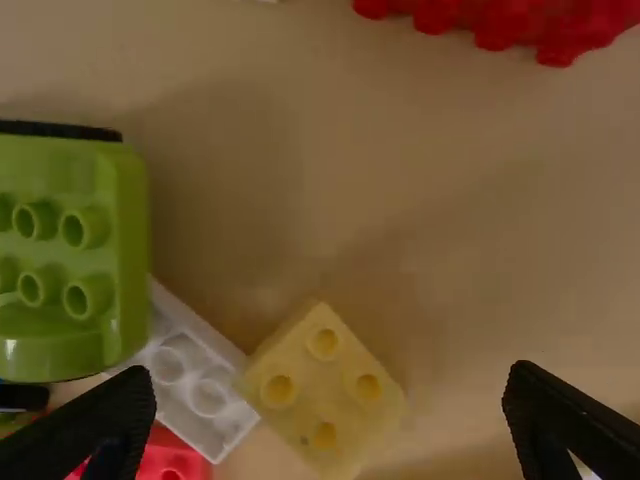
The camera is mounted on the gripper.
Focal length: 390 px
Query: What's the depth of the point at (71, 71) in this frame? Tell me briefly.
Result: The estimated depth of the point at (71, 71) from the camera is 4.8 in.
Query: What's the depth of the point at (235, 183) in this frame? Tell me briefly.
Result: The estimated depth of the point at (235, 183) from the camera is 4.8 in.
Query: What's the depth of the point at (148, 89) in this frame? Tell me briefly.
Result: The estimated depth of the point at (148, 89) from the camera is 4.7 in.
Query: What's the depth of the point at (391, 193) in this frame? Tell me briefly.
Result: The estimated depth of the point at (391, 193) from the camera is 4.6 in.
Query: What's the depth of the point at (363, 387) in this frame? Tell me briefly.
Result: The estimated depth of the point at (363, 387) from the camera is 4.4 in.
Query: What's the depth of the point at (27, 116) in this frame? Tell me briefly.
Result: The estimated depth of the point at (27, 116) from the camera is 5.0 in.
